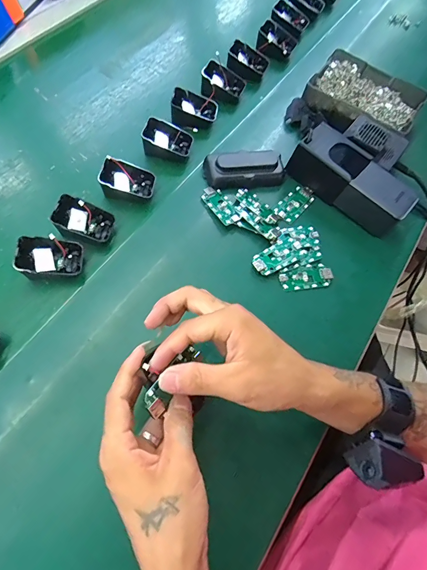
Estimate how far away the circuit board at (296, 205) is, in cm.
46.0
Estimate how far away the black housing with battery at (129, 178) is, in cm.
44.7
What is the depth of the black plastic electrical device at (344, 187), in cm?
44.5
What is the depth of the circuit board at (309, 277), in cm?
41.3
